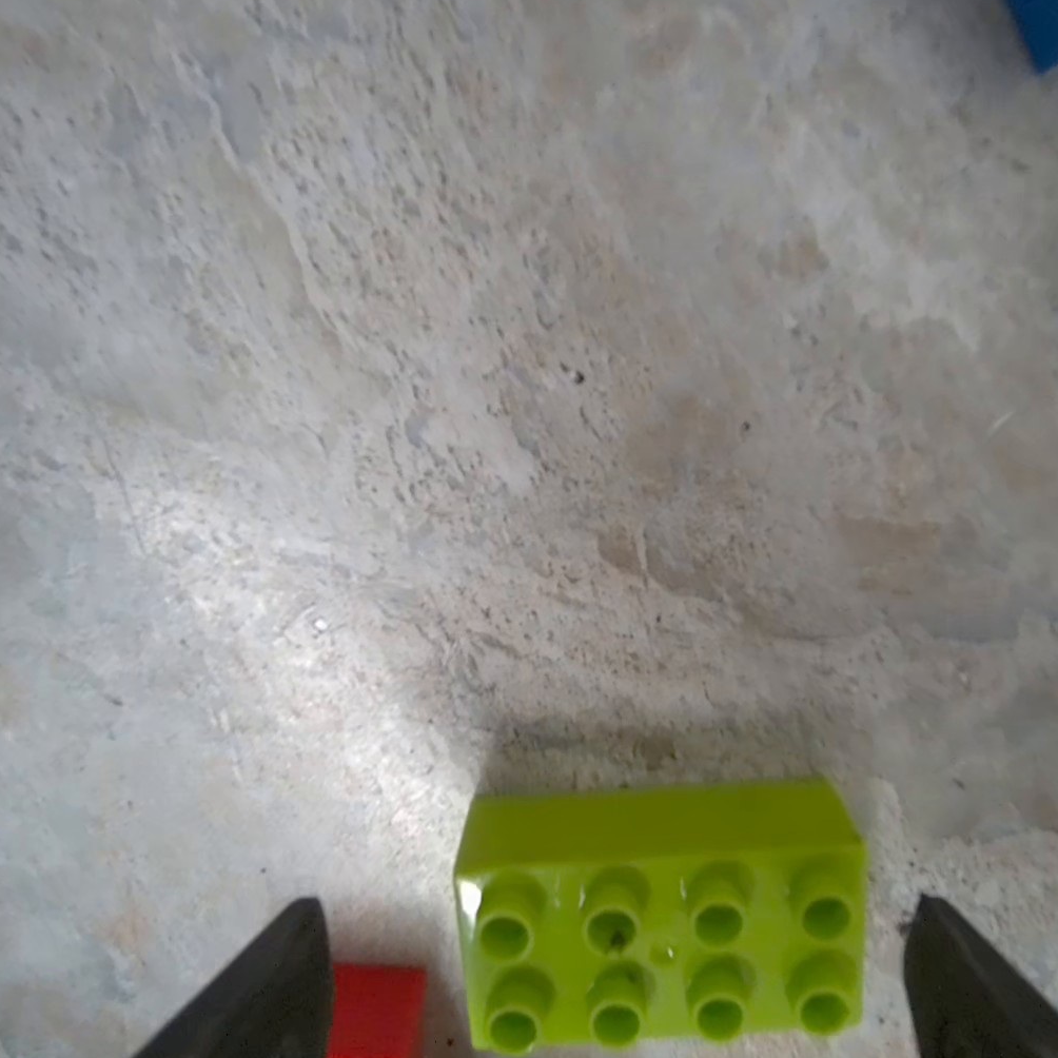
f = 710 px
Prompt: How far back from the lens is the green brick at (668, 912) (cm)?
Response: 11.0 centimetres

Prompt: What would the green brick at (668, 912) measure tip to tip (cm)?
Response: 6.2 centimetres

